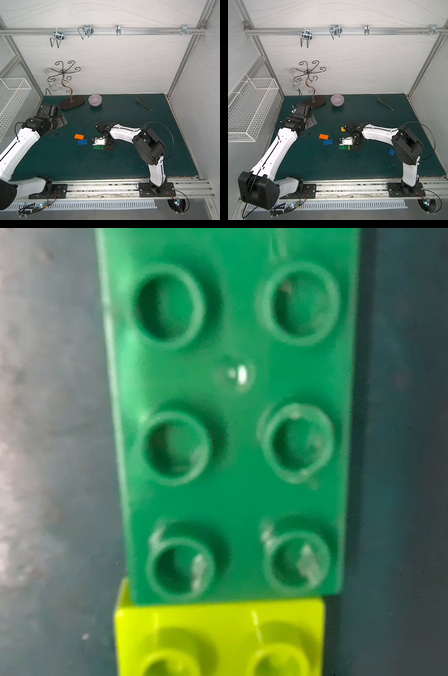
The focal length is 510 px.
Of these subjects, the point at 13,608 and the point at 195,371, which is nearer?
the point at 195,371

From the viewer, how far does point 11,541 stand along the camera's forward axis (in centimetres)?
8.8

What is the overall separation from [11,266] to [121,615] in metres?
0.052

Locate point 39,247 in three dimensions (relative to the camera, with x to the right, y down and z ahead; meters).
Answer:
(-0.027, -0.028, 0.077)

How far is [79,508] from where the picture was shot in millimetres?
88

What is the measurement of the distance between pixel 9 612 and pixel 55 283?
54mm

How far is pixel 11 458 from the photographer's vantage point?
84 millimetres

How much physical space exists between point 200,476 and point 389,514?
0.128ft

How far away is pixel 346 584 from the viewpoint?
95 millimetres

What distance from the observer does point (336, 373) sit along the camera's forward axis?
7.0 centimetres

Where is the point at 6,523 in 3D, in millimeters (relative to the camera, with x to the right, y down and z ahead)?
(-38, 12, 87)

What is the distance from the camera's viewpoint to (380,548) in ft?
0.307

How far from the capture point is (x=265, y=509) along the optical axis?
0.074 metres

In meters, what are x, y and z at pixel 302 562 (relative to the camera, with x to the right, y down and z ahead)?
(0.012, 0.016, 0.077)

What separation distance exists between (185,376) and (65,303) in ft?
0.081

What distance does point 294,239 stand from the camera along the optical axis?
0.217 feet

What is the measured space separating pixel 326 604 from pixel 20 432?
0.201 ft

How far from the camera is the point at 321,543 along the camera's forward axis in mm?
74

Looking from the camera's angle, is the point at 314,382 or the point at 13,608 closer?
the point at 314,382
